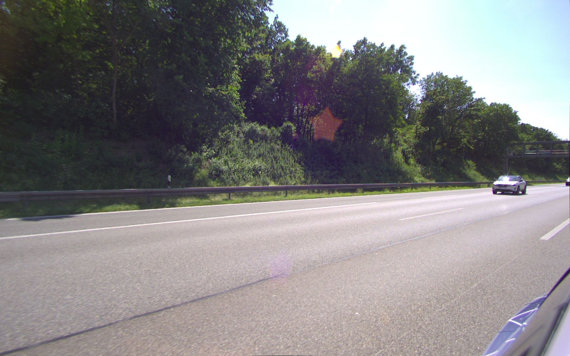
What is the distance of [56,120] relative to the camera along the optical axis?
16615 millimetres

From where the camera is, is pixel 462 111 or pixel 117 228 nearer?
pixel 117 228

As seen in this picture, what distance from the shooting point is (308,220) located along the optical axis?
30.9 feet

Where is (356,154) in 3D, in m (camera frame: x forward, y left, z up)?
(32.29, -8.23, 2.16)

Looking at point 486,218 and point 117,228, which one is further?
point 486,218

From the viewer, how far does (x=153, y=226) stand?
27.2 ft

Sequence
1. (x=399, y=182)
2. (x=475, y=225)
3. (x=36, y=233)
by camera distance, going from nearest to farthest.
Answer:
(x=36, y=233)
(x=475, y=225)
(x=399, y=182)

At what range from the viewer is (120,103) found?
22637 millimetres

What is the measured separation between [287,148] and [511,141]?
74386 mm

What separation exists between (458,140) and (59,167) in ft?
204

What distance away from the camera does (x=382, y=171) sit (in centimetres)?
3211

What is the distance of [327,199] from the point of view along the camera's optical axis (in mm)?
17475

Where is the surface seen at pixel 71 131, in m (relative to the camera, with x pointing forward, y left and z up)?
(17.45, 12.40, 2.44)

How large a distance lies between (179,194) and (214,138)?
9.39 meters

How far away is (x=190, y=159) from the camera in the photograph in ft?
62.9

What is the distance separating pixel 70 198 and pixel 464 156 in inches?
2383

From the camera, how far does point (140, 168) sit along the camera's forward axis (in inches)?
659

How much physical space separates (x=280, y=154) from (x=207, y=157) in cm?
693

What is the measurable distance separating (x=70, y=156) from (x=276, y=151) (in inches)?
561

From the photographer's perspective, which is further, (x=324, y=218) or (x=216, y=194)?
(x=216, y=194)

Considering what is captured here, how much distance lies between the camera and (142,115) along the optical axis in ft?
70.6

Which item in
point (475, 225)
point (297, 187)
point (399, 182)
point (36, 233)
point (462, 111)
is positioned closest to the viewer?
point (36, 233)

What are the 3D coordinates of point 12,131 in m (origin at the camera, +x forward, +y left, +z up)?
(15.63, 14.23, 2.19)
